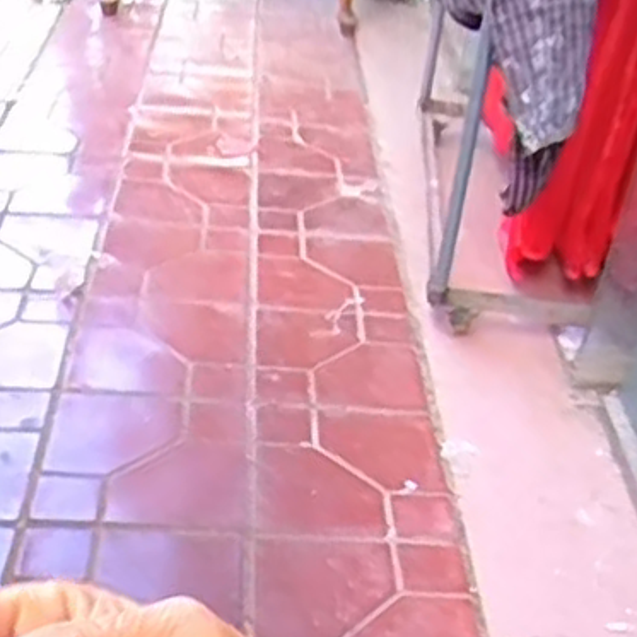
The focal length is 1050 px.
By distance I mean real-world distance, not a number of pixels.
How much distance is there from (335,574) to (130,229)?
1051 mm

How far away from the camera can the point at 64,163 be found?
2.60 meters

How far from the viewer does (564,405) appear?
1846mm

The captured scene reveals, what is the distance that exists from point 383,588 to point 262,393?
0.47 m

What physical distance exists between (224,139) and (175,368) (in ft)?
3.34

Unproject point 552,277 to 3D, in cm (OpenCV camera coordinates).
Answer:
(46.8, -8.2, 209.2)

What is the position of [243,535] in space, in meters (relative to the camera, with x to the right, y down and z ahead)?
(-0.103, 0.299, 1.444)

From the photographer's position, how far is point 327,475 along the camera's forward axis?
1565 mm

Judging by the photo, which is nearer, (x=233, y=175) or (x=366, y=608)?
(x=366, y=608)

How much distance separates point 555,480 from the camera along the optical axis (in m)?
1.62

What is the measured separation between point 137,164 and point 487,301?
3.336 feet

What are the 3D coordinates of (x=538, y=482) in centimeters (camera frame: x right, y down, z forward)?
(34.3, 25.5, 162.0)

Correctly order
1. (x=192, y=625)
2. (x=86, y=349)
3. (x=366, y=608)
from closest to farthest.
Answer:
(x=192, y=625) → (x=366, y=608) → (x=86, y=349)

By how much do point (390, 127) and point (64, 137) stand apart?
33.56 inches

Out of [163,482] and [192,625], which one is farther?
[163,482]

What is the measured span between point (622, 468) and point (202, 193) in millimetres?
1178

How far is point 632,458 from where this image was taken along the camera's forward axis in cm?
163.2

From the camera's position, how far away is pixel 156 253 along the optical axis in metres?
2.19

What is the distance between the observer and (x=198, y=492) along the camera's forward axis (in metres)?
1.53

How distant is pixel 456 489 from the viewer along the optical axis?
1580 mm

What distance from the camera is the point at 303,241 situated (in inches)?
90.52

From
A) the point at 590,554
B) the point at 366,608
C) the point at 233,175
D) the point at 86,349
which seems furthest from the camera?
the point at 233,175

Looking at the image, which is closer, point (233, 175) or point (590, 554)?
point (590, 554)
